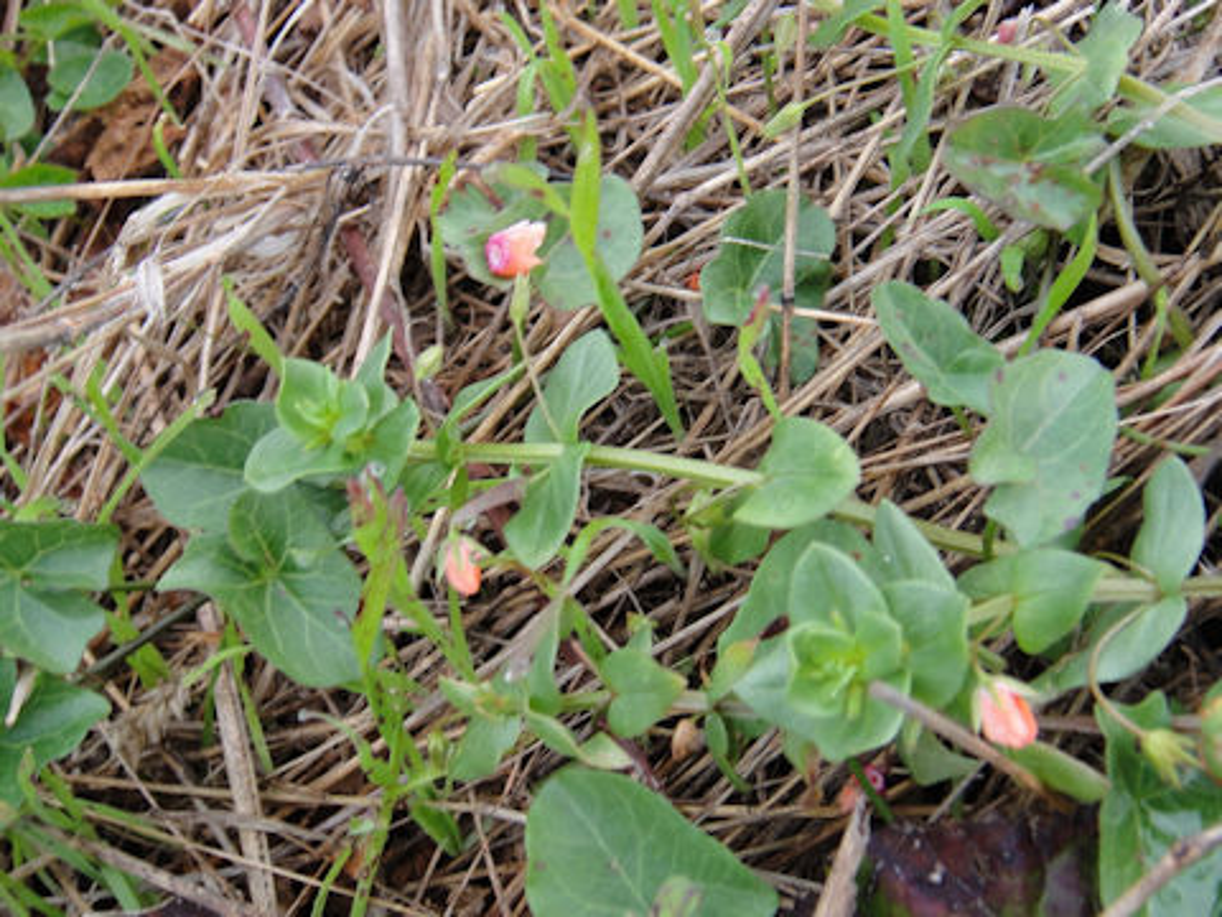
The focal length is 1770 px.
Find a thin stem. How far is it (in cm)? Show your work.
Pixel: (955, 734)
Endpoints: (871, 683), (1047, 793)
Span in the image = sqrt((1047 - 871)^2 + (793 - 683)^2) = 208 px
True span: about 2.0 cm
Distance = focal length * true span / span in the image = 1770 * 2.0 / 208 = 17.0 cm
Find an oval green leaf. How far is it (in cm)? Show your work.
Pixel: (1047, 444)
Endpoints: (1024, 546), (1067, 355)
Span in the image = sqrt((1067 - 1024)^2 + (546 - 355)^2) = 196 px
True span: about 2.0 cm
Distance = focal length * true span / span in the image = 1770 * 2.0 / 196 = 18.1 cm
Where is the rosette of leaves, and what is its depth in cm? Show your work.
Pixel: (846, 635)
Endpoints: (744, 701), (943, 569)
Span in the image = sqrt((943 - 744)^2 + (701 - 569)^2) = 239 px
True span: about 2.3 cm
Distance = focal length * true span / span in the image = 1770 * 2.3 / 239 = 17.0 cm
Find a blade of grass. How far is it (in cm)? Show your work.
Pixel: (609, 289)
Endpoints: (586, 115), (675, 436)
Span in the image = sqrt((675 - 586)^2 + (436 - 115)^2) = 333 px
True span: about 3.8 cm
Distance = focal length * true span / span in the image = 1770 * 3.8 / 333 = 20.2 cm
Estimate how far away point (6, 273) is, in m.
0.267
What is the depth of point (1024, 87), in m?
0.222
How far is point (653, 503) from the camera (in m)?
0.210
